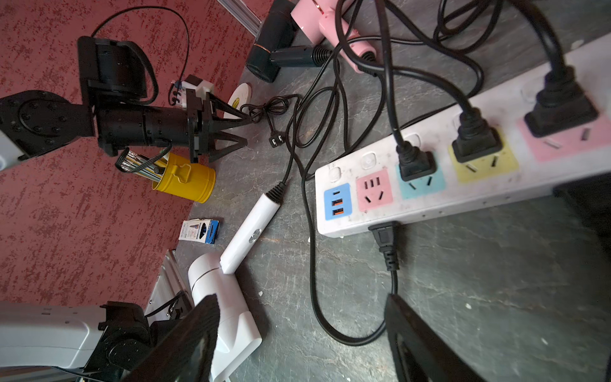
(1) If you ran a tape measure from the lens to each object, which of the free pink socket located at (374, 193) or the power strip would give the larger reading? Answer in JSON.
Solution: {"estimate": "the free pink socket"}
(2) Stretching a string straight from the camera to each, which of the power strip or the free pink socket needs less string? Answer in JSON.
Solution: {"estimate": "the power strip"}
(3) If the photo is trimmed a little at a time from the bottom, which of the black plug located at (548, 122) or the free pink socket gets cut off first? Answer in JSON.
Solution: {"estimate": "the free pink socket"}
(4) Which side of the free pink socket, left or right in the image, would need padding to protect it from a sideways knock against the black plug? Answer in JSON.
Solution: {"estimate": "right"}
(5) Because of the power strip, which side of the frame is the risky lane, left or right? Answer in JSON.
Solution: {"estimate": "right"}
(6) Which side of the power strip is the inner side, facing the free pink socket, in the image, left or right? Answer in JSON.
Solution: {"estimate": "left"}
